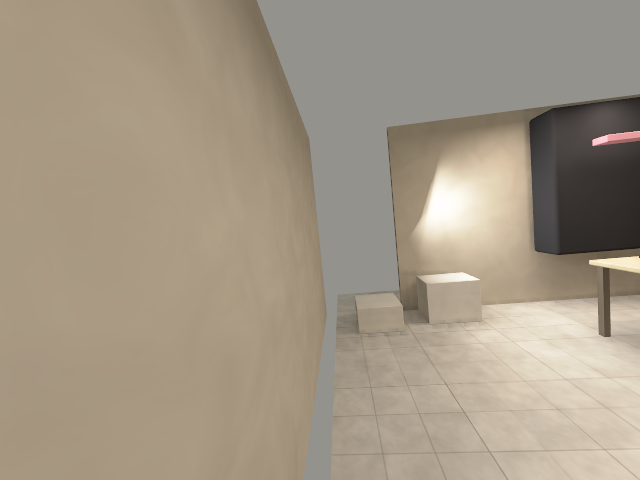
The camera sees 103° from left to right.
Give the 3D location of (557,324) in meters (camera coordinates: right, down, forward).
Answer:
(2.638, 0.939, 2.818)

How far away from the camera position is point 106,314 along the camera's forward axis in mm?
351

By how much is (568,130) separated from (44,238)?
436.2 cm

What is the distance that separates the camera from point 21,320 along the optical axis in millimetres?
260

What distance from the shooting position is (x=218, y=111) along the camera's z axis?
0.764 m

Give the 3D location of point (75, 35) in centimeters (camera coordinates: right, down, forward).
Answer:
(-33.2, -27.8, 34.5)

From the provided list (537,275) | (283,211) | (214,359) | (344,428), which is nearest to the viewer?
(214,359)

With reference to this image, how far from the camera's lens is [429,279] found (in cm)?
326.1

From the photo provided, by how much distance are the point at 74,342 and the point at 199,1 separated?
2.915ft

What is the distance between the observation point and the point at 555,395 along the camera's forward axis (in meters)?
1.803

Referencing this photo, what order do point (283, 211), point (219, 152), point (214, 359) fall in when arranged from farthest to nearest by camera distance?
point (283, 211), point (219, 152), point (214, 359)

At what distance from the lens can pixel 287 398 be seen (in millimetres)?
1225

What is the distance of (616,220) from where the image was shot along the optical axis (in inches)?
117.64

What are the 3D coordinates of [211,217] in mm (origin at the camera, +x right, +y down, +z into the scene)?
(-284, -59, 663)

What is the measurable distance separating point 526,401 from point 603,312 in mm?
1533

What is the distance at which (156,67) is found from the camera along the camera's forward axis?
503 mm

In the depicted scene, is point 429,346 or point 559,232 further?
point 559,232

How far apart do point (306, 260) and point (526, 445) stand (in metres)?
1.830

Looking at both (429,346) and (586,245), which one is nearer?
(429,346)

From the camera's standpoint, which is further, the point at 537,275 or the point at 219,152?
the point at 537,275

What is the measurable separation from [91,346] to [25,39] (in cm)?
36.8

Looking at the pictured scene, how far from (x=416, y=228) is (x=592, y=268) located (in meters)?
2.387

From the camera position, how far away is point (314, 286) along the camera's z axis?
2.658 m
